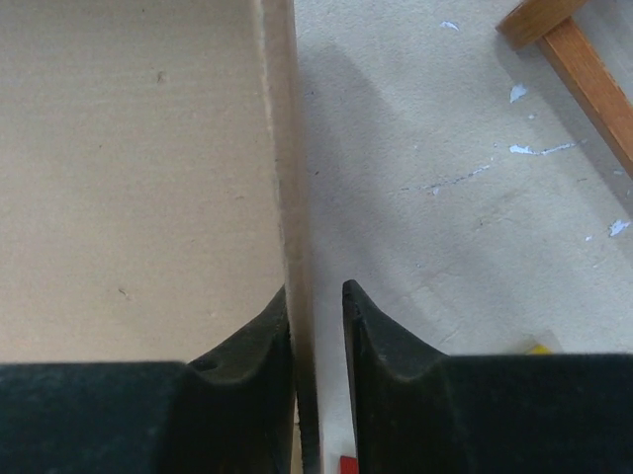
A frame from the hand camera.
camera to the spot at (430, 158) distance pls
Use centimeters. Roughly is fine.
16 centimeters.
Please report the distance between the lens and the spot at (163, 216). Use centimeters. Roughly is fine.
14 centimeters.
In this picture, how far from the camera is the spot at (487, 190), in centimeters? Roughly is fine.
16 centimeters.
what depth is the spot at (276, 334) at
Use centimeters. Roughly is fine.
9 centimeters.
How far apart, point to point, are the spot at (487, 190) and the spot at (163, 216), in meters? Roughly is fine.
0.13 meters.
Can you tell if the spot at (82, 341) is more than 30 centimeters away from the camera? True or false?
False.
